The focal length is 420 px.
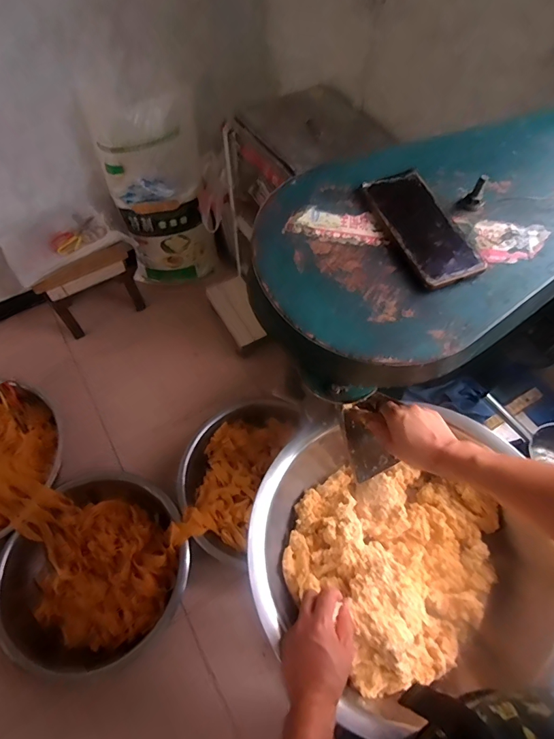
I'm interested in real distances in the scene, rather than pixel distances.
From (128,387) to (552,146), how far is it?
4.834 feet

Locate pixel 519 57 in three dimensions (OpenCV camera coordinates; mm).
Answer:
(490, -630, 842)

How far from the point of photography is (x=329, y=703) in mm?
474

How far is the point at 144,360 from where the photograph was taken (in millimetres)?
1702

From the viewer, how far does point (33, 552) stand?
4.188 feet

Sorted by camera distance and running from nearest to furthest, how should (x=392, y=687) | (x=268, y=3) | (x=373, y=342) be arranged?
(x=373, y=342) → (x=392, y=687) → (x=268, y=3)

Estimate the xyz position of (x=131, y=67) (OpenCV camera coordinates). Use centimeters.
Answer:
(-46.3, -96.3, 132.8)

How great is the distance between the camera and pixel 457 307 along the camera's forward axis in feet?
1.44

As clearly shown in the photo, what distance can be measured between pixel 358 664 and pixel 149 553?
0.89m

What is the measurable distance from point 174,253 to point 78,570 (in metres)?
1.18

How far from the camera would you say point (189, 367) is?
1743mm

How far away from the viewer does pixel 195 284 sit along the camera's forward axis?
72.71 inches

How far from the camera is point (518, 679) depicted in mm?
658

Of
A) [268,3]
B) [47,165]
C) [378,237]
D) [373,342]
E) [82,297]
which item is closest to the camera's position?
[373,342]

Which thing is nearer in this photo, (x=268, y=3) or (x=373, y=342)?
(x=373, y=342)

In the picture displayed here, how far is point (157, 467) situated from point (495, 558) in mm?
1146

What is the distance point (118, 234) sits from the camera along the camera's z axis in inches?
57.97

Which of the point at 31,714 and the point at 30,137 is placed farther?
the point at 30,137

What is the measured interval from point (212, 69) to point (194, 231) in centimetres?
54.7

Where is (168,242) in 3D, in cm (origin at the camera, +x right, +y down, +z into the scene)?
(-43.3, -50.6, 166.2)

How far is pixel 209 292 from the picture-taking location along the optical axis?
5.582 ft

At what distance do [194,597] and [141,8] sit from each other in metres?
1.80

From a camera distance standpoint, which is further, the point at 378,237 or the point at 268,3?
the point at 268,3
